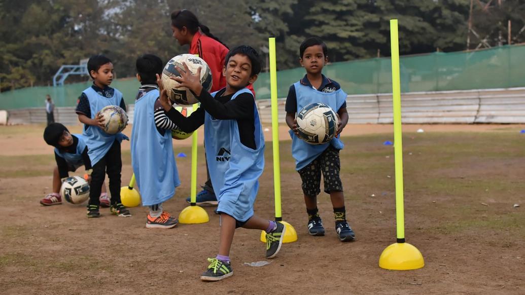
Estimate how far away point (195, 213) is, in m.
6.83
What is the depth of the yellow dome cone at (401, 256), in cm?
466.0
